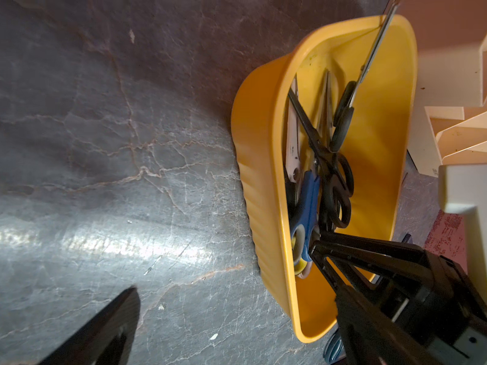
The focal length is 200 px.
The scissors near <344, 114>, left of the hand or right of it?

Right

Moving forward 9 centimetres along where it's aimed, does the hand stay short of the scissors near <344, 114>?

Yes

